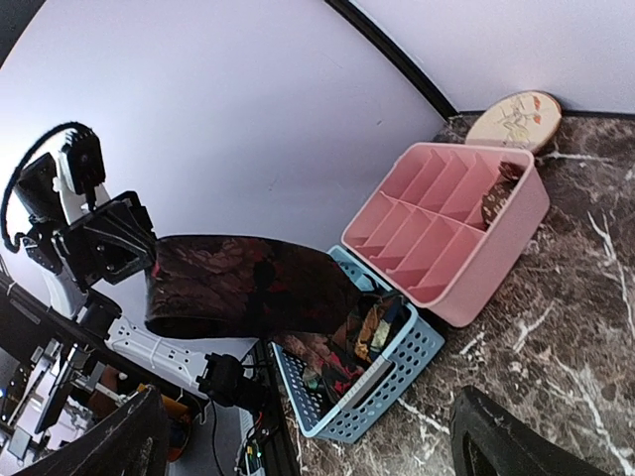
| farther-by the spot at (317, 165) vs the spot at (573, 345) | 48.9 centimetres |
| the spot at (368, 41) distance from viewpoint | 69.5 centimetres |
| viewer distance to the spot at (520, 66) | 45.0 centimetres |
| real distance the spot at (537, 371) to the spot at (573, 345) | 4.6 centimetres |
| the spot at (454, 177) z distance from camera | 49.8 centimetres |
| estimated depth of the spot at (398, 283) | 46.0 centimetres |
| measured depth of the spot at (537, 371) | 27.4 centimetres |
